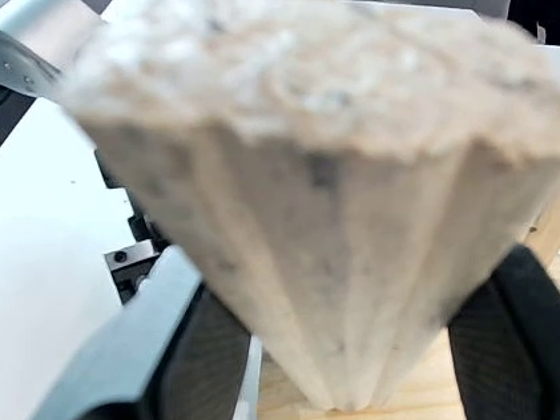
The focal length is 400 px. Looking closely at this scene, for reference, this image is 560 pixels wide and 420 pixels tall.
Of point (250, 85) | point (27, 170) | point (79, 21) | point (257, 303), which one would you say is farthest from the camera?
point (27, 170)

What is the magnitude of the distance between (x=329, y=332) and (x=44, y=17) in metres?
0.275

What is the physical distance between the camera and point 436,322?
0.247ft

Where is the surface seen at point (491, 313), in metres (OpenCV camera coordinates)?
(0.035, 0.017, 0.063)

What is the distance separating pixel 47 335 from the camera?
0.889ft

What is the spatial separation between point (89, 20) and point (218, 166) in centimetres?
27.4

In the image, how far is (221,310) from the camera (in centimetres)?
7.4

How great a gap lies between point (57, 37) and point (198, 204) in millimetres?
261

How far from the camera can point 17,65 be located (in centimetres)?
27.0

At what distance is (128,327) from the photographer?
64mm

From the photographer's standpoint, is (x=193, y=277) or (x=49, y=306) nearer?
(x=193, y=277)

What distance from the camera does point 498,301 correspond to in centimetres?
6.1

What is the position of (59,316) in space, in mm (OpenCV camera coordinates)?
(-140, 69, 281)

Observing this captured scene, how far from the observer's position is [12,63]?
27.0 cm

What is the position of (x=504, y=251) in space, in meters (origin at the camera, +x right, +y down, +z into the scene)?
(0.037, 0.007, 0.061)

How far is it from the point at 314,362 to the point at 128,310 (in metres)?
0.041

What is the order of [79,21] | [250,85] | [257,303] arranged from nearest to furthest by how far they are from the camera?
[250,85]
[257,303]
[79,21]

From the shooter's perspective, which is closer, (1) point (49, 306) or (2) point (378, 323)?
(2) point (378, 323)

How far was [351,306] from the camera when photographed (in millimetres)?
65

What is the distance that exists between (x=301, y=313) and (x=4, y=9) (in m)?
0.285

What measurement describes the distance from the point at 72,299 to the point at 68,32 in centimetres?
17.0

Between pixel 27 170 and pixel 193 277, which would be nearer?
pixel 193 277

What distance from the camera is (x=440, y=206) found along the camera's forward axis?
0.170ft
